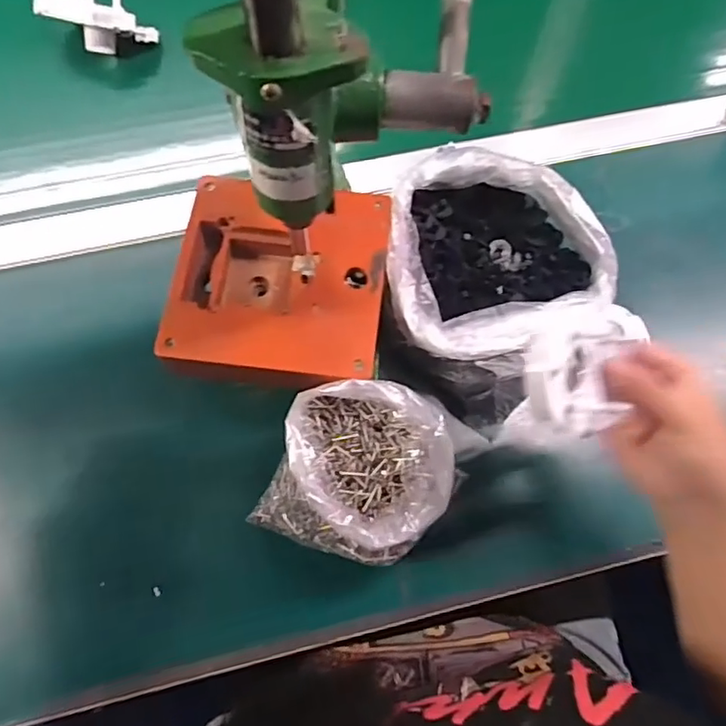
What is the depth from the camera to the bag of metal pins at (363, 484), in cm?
40.3
